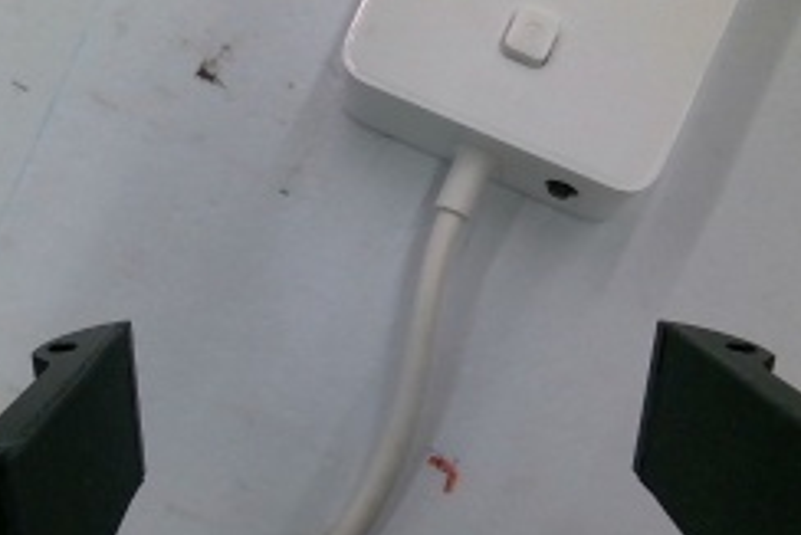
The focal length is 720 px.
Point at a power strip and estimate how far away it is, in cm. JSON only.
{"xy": [530, 60], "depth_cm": 17.7}
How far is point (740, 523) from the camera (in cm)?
8.8
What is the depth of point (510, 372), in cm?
20.4
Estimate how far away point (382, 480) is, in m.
0.201
